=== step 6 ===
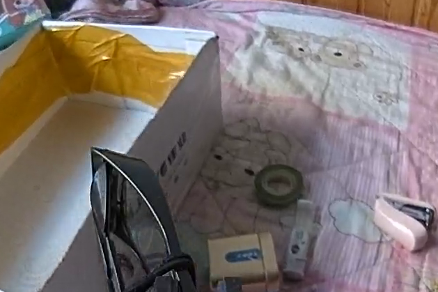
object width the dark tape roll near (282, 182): 5.0 cm.
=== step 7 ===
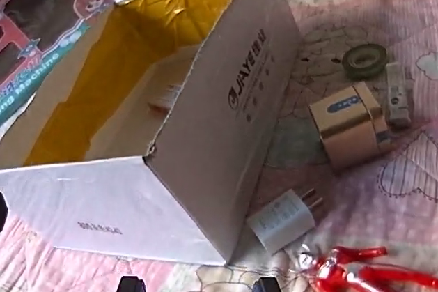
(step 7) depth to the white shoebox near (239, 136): 33.9 cm.
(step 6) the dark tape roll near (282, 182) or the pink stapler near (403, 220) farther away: The dark tape roll.
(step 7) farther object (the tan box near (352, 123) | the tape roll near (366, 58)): The tape roll.
